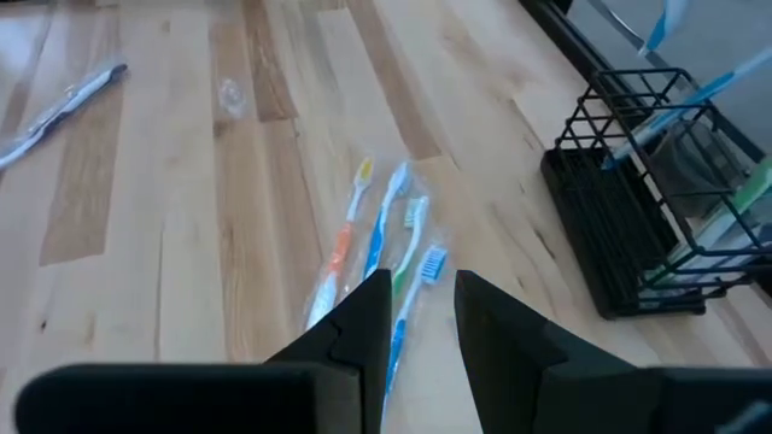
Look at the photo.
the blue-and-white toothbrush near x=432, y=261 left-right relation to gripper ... right
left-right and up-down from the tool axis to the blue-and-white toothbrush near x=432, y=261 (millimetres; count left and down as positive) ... -24, 79
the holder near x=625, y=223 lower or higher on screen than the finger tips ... higher
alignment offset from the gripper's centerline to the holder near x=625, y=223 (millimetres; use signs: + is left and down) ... -180, 59
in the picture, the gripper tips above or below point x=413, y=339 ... above
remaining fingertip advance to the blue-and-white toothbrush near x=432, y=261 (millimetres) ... 171
